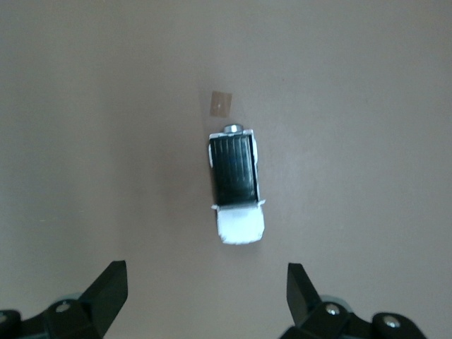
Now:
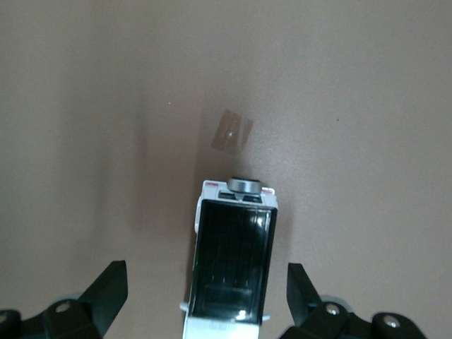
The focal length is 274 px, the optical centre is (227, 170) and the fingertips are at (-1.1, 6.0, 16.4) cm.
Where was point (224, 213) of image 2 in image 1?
[223, 144]
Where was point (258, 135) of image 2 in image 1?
[236, 102]
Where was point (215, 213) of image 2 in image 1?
[218, 145]
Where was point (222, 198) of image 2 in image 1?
[220, 136]
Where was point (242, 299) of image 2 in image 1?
[245, 187]
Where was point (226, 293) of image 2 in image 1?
[234, 186]
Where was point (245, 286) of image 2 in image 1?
[243, 179]
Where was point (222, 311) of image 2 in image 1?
[235, 196]
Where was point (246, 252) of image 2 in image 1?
[240, 164]
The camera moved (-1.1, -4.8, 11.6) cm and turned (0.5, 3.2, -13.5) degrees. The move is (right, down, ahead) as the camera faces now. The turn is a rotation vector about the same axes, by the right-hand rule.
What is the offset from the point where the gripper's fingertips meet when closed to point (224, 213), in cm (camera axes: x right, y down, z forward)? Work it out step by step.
Match in image 1: (223, 144)
Lens distortion: small
Corrected for the turn = (223, 144) rotated by (-0.5, -3.2, 13.5) degrees = (214, 144)
Disparity in y = 144 − 213 = -69 px
Pixels from centre = 144 − 170 = -26 px
Depth = (focal length × move down − pixels from centre × move ahead) ÷ disparity = (274 × (-4.8) − (-26) × 11.6) ÷ (-69) = (-1315.2 − (-301.6)) ÷ (-69) = -1013.6 ÷ (-69) = 14.7 cm
Right of the camera = (x − centre x) × depth ÷ focal length = (224 − 227) × 14.7 ÷ 274 = -0.2 cm
Down from the camera = (y − centre y) × depth ÷ focal length = (213 − 170) × 14.7 ÷ 274 = 2.3 cm
From the fingertips = (right, down, depth) − fingertips = (-0.2, 2.3, 14.7) − (-1.1, 6.0, 16.4) = (0.9, -3.7, -1.7) cm
Between the fingers? no
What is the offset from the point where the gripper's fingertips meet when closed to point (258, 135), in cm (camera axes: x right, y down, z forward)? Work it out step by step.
Match in image 1: (236, 102)
Lens distortion: small
Corrected for the turn = (236, 102) rotated by (-0.5, -3.2, 13.5) degrees = (236, 107)
Disparity in y = 107 − 135 = -28 px
Pixels from centre = 107 − 170 = -63 px
Depth = (focal length × move down − pixels from centre × move ahead) ÷ disparity = (274 × (-4.8) − (-63) × 11.6) ÷ (-28) = (-1315.2 − (-730.8)) ÷ (-28) = -584.4 ÷ (-28) = 20.9 cm
Right of the camera = (x − centre x) × depth ÷ focal length = (258 − 227) × 20.9 ÷ 274 = 2.4 cm
Down from the camera = (y − centre y) × depth ÷ focal length = (135 − 170) × 20.9 ÷ 274 = -2.7 cm
From the fingertips = (right, down, depth) − fingertips = (2.4, -2.7, 20.9) − (-1.1, 6.0, 16.4) = (3.5, -8.7, 4.5) cm
Between the fingers? no
